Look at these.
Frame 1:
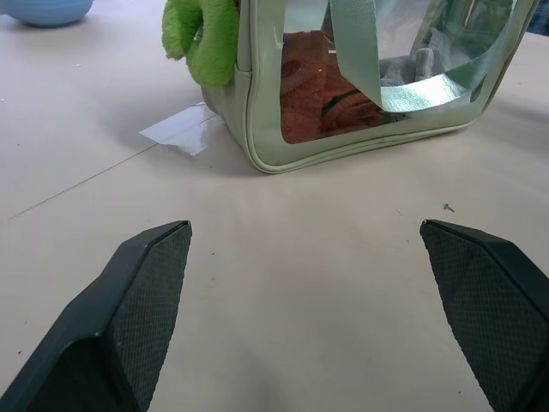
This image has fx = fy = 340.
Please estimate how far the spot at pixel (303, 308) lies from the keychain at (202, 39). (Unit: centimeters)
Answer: 17.0 cm
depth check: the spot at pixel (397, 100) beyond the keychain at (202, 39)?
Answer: Yes
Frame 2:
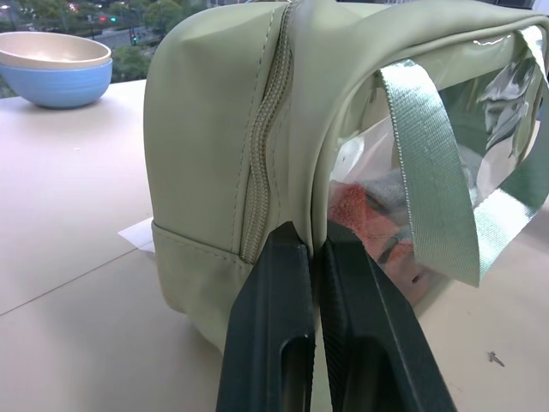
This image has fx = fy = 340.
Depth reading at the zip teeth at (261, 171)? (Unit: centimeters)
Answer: 11.0 cm
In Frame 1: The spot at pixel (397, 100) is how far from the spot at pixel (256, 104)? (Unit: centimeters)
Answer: 10.4 cm
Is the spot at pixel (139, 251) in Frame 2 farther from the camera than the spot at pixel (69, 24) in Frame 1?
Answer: No
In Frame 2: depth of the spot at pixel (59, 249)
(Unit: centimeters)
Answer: 22.5 cm
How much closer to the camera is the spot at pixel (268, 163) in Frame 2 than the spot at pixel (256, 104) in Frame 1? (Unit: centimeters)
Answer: 10.3 cm
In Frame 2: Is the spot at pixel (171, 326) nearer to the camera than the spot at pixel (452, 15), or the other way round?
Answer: The spot at pixel (452, 15)
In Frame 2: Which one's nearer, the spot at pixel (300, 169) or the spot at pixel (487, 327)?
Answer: The spot at pixel (300, 169)
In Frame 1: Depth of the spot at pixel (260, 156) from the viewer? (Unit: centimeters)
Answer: 24.2 cm
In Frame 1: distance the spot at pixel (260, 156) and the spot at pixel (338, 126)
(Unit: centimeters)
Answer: 6.4 cm
